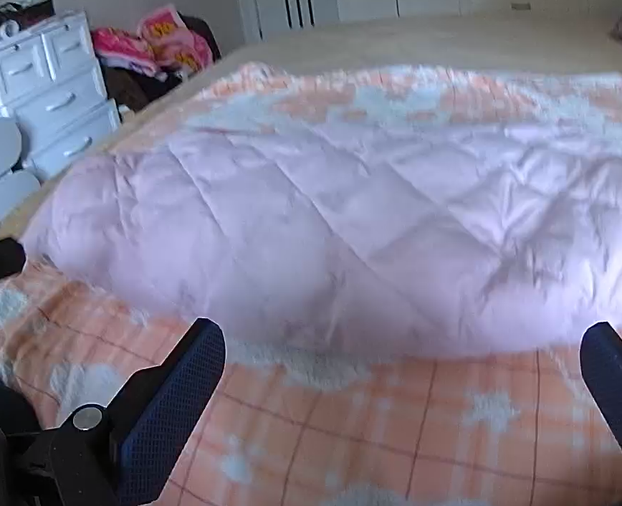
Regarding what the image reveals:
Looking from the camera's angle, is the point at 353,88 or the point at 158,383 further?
the point at 353,88

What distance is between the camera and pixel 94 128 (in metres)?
1.66

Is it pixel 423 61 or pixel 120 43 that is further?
pixel 120 43

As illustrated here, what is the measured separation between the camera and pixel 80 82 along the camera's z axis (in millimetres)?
1559

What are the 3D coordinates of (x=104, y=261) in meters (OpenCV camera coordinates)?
(-0.176, 0.011, 0.344)

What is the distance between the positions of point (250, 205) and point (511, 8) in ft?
8.99

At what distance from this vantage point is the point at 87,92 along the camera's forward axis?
1599mm

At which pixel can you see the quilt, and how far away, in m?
(363, 221), 0.304 m

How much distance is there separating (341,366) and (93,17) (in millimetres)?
2395

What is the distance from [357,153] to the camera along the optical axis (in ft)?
1.27

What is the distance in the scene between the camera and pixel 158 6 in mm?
2388

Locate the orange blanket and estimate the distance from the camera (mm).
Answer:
[406, 450], 255 mm

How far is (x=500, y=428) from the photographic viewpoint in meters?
0.25

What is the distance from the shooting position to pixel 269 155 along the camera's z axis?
39.3 centimetres

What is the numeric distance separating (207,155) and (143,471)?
36.5 cm

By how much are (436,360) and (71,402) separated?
0.31 metres

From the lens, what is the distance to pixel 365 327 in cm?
27.8

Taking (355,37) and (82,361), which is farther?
(355,37)

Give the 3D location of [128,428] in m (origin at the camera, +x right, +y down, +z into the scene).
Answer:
(-0.037, 0.035, 0.077)
